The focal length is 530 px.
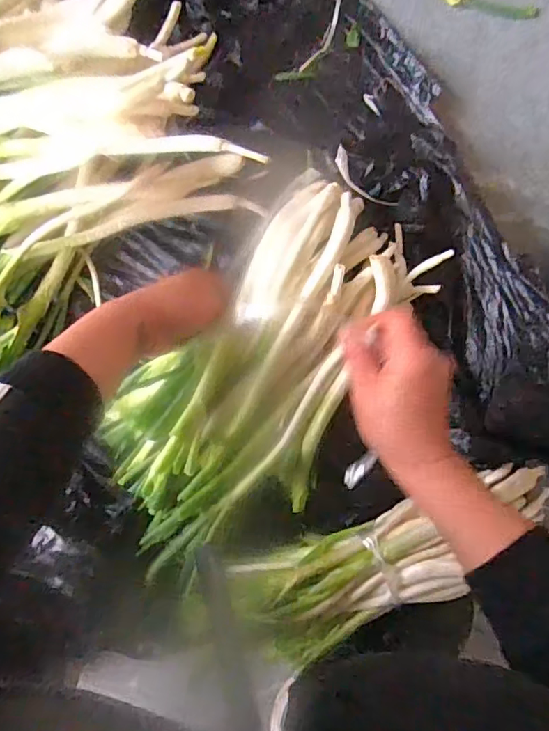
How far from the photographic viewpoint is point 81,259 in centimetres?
55.6

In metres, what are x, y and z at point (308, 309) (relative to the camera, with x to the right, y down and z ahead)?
(0.031, -0.050, 0.470)

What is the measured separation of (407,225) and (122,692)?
0.644m

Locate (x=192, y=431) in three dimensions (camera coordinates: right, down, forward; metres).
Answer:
(-0.076, 0.062, 0.495)

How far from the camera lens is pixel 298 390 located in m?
0.507

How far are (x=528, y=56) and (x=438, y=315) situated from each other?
9.85 inches

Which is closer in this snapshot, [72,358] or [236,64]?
[72,358]

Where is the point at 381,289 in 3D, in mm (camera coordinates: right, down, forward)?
(96, -68, 475)

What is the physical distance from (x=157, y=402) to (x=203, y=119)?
28.4cm

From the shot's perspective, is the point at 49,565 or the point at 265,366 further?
the point at 49,565

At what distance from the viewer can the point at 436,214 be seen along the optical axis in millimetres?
516

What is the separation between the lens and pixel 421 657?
0.537 metres

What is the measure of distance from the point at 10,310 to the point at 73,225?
4.81 inches

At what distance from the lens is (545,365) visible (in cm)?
46.4

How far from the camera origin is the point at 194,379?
19.40 inches

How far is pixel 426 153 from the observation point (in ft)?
1.658

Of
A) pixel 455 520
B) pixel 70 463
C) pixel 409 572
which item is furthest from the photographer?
pixel 70 463

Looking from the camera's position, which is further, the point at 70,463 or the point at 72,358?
the point at 70,463

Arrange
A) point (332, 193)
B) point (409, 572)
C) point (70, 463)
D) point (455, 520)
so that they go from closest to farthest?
point (455, 520) → point (332, 193) → point (409, 572) → point (70, 463)

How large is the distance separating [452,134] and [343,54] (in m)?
0.130

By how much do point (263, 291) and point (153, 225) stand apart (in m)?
0.146

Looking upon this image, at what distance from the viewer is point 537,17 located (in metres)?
0.487

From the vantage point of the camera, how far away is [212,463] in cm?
53.1
